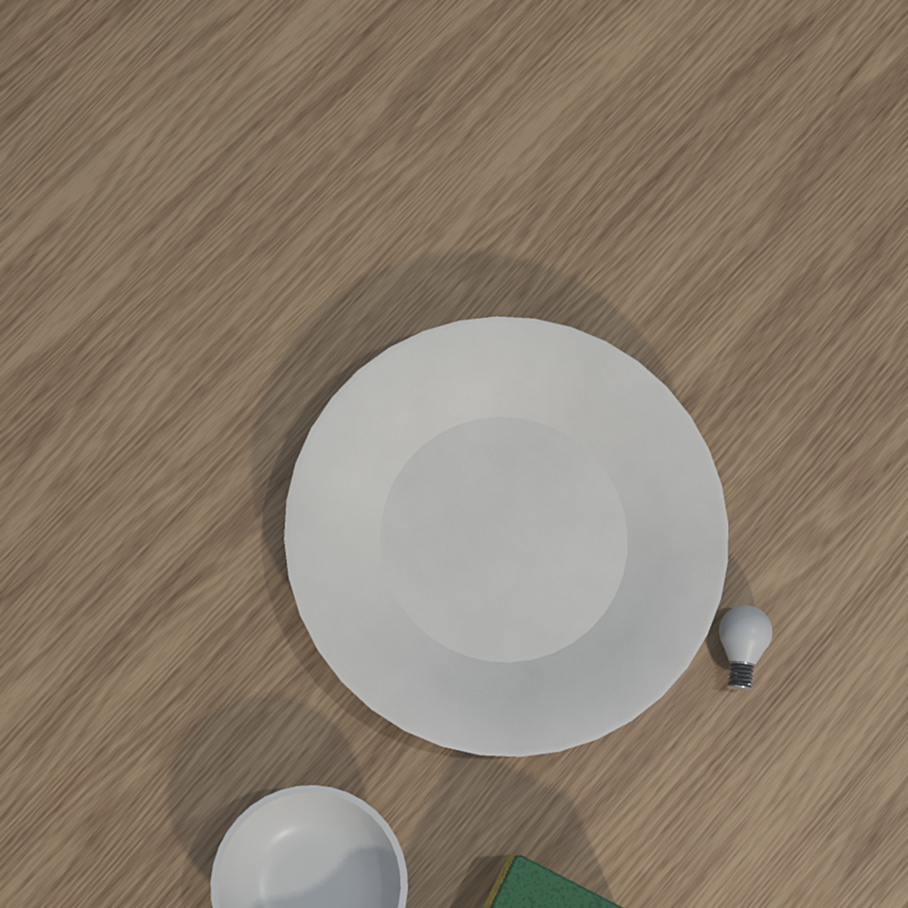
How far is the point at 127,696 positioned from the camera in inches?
32.11

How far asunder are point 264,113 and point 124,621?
25.6cm

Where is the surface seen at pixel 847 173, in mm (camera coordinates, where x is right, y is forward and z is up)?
(195, 891, 139)

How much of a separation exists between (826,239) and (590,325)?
126mm

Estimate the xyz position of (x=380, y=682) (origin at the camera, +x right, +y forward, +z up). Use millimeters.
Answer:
(-33, 806, -102)

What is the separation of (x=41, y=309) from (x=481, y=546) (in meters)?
0.24

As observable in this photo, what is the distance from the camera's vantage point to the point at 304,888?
79.9cm

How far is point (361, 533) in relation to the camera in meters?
0.83

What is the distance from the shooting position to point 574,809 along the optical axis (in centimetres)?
81.8

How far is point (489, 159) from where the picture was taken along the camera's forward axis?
2.890 feet

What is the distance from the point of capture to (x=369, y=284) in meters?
0.86

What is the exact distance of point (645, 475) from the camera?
33.17 inches

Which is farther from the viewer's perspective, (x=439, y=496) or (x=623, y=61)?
(x=623, y=61)

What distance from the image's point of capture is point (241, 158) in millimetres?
873

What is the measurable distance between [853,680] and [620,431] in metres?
0.16

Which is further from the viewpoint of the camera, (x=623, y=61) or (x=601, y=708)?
(x=623, y=61)
